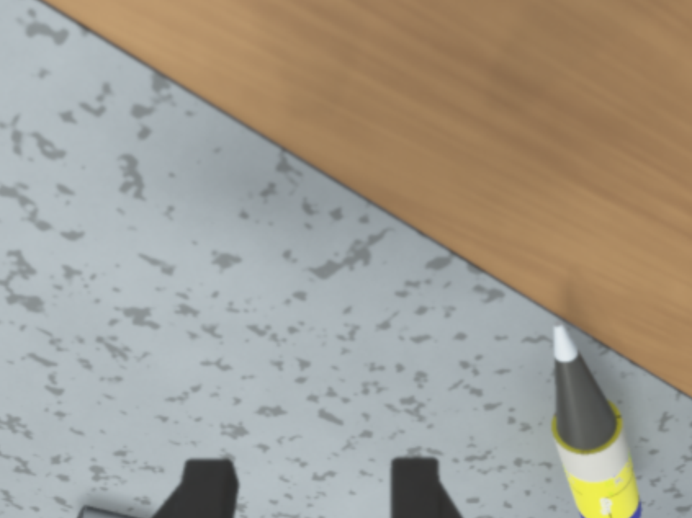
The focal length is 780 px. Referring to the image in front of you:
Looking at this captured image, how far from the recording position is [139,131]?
148 mm

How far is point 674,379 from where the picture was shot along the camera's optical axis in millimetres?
196

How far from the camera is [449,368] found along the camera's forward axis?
19.3 cm

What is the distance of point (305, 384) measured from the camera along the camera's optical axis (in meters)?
0.20

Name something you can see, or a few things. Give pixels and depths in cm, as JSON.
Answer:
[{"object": "marker", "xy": [593, 445], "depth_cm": 18.6}]

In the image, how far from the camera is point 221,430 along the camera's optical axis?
21.4cm

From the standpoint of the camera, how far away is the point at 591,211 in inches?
6.24

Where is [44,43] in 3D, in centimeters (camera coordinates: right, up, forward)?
(-5.0, 3.6, 13.6)

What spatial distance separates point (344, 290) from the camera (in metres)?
0.17

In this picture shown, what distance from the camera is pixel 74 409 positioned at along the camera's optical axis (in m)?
0.21

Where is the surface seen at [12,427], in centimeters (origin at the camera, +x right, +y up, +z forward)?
(-8.8, -4.5, 21.4)
